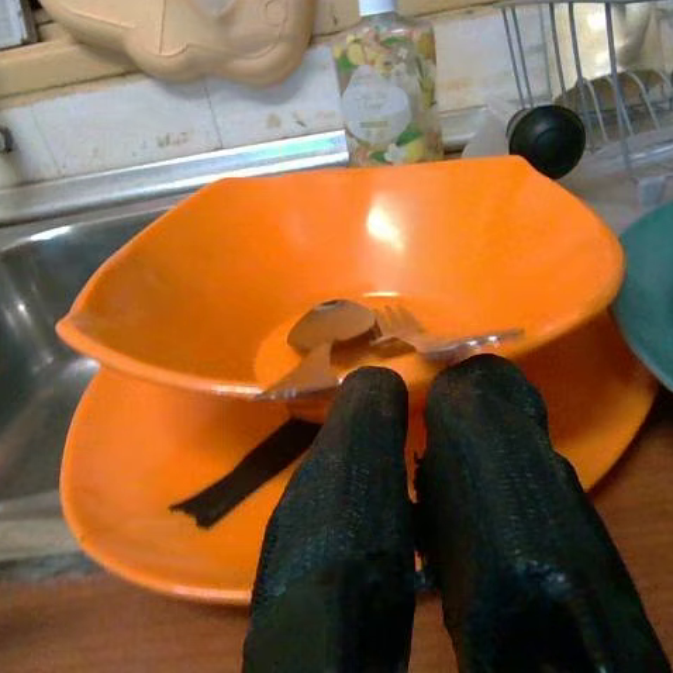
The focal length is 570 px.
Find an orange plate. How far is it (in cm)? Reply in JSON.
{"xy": [476, 242], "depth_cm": 25.9}
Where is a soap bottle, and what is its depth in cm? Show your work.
Position in the image: (386, 54)
Opposite edges: (339, 84), (433, 76)
Span in the image = sqrt((433 - 339)**2 + (84 - 76)**2) = 94 px
Real span ~ 7.6 cm
Distance from the camera = focal length * real span / span in the image = 570 * 7.6 / 94 = 46.1 cm
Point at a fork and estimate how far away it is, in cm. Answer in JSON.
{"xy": [399, 327], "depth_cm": 24.9}
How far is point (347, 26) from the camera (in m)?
0.55
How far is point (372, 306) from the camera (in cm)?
27.0
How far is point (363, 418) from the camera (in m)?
0.08
